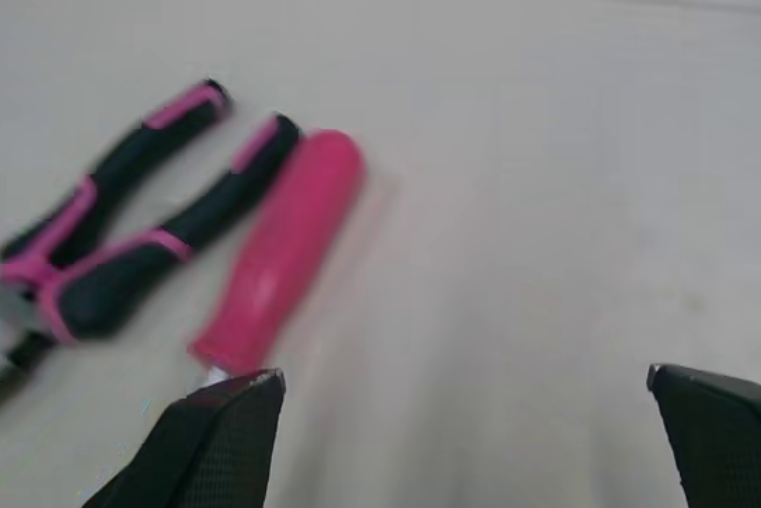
the pink handle seen at [306, 208] width (real): 2.1 centimetres
camera depth of the pink handle seen at [306, 208]: 16.0 centimetres
